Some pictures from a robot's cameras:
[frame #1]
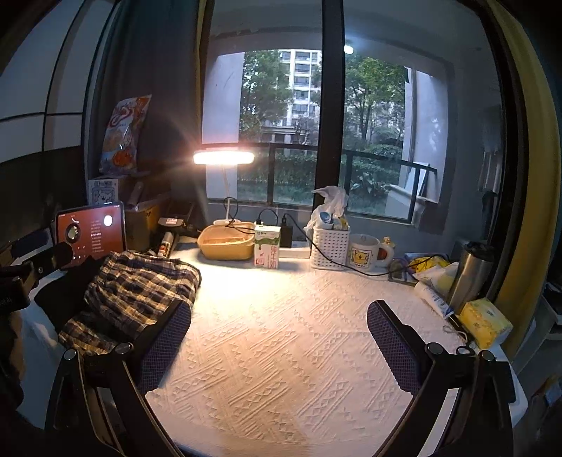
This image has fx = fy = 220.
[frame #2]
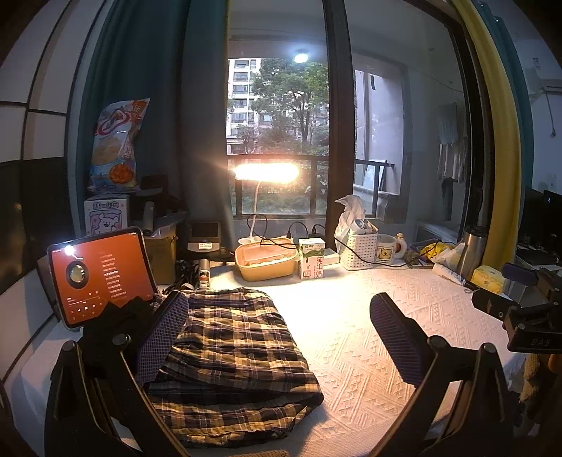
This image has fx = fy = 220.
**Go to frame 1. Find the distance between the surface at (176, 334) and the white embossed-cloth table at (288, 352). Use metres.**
~0.278 m.

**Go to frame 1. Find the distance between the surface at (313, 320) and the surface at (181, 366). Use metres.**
~0.256 m.

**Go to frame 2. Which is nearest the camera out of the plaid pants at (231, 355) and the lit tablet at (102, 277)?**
The plaid pants.

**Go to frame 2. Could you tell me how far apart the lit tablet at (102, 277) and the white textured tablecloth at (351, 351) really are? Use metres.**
~0.510 m.

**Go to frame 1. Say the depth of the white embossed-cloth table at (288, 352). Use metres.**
~0.320 m.

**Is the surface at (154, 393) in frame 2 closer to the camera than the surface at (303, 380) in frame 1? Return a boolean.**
True

